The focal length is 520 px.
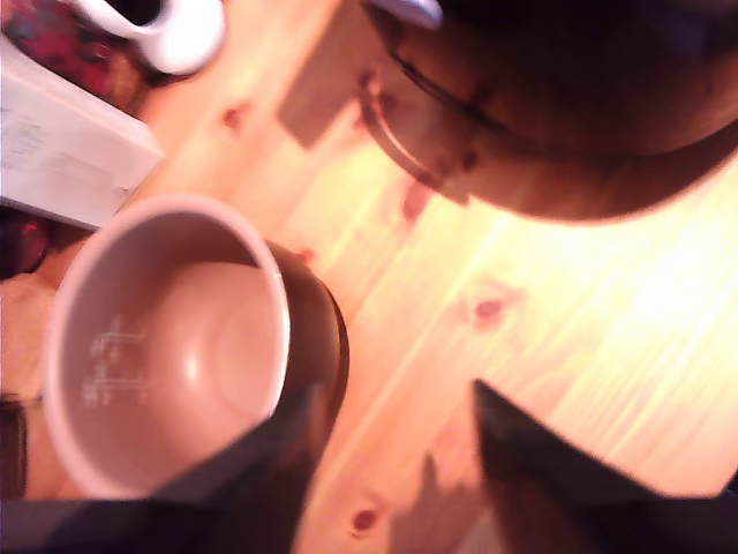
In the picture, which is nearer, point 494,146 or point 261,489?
point 261,489

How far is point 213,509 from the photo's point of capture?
7.4cm

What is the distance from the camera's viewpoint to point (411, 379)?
341mm

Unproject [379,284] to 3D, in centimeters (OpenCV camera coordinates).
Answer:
(0.5, 0.7, 35.9)

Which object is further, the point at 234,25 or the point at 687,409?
the point at 234,25

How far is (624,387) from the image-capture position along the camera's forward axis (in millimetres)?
303

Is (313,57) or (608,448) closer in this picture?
(608,448)

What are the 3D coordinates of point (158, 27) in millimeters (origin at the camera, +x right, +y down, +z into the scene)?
(-156, -181, 382)

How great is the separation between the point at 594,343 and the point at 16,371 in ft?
1.489

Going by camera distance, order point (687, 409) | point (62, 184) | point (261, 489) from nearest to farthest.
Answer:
point (261, 489) < point (687, 409) < point (62, 184)

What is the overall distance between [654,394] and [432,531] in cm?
15.3

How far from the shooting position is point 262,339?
0.375 meters

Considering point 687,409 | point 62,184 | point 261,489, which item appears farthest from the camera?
point 62,184

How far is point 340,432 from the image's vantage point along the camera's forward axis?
13.85 inches

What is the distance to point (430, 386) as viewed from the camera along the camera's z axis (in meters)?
0.335

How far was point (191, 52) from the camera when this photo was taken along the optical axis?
40.4cm

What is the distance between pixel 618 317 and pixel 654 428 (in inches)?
2.52

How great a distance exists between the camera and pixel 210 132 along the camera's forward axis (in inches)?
16.89

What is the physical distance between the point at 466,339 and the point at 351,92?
0.200 meters

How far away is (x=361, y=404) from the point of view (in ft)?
1.148

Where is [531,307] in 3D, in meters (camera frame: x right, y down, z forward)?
(0.098, 0.020, 0.326)

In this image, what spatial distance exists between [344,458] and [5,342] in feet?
1.056

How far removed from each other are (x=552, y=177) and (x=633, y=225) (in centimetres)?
5.6
